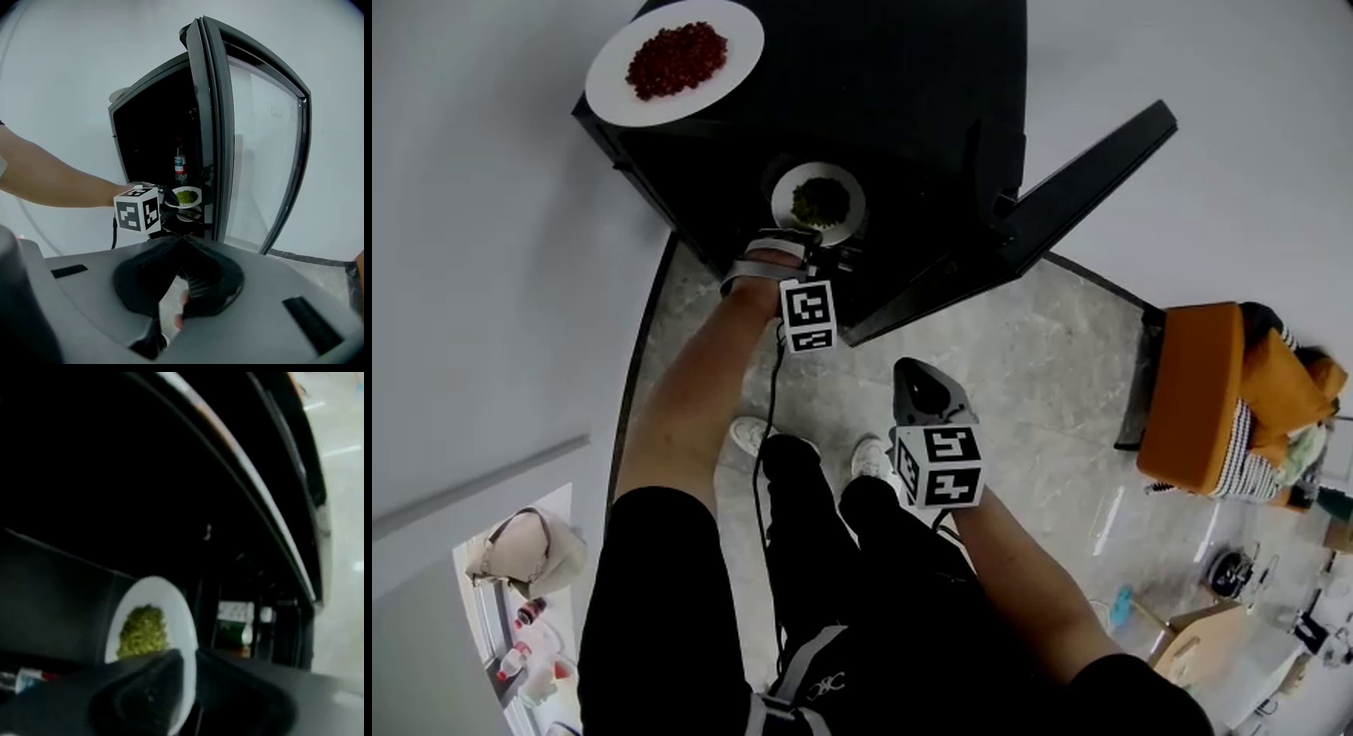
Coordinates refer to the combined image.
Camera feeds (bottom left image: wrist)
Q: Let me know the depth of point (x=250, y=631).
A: ~39.0cm
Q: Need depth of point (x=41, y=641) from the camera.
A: ~20.1cm
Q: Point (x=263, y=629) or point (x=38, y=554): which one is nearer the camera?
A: point (x=38, y=554)
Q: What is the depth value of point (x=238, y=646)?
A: ~39.2cm
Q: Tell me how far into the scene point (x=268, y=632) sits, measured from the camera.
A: ~41.0cm
